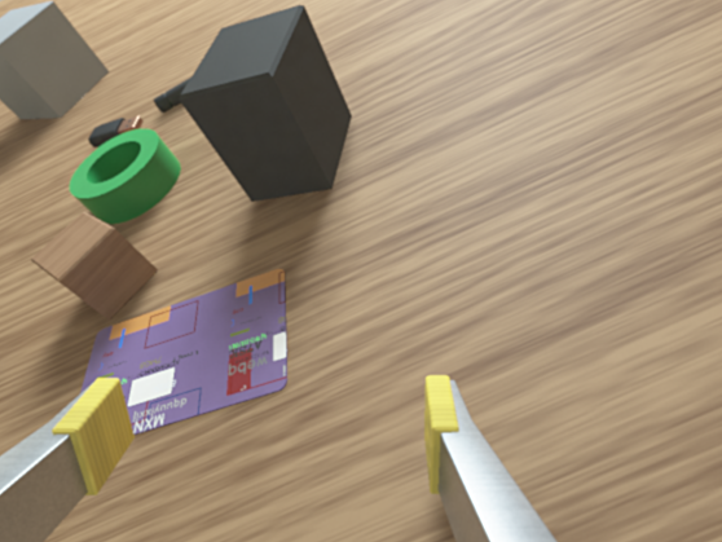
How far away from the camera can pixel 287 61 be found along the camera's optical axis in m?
0.195

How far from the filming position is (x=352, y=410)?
0.505ft

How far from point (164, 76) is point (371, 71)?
175 mm

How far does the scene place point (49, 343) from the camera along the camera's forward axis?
22.6cm

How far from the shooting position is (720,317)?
13.2cm

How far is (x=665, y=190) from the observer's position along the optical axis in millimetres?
163

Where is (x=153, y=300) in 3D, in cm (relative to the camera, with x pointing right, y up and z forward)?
(-8.8, -1.3, 22.0)

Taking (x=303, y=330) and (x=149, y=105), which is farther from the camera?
(x=149, y=105)

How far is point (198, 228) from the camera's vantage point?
0.791 ft

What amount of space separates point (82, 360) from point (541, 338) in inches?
7.04

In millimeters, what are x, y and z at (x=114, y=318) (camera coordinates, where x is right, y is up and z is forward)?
(-104, -20, 221)

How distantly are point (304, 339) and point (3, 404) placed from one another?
13.4 centimetres

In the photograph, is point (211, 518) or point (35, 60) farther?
point (35, 60)

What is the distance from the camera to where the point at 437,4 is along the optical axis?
0.971 ft

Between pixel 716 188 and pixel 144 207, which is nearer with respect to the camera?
pixel 716 188

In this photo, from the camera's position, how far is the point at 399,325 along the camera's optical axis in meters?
0.167

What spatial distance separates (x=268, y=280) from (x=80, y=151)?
216 mm
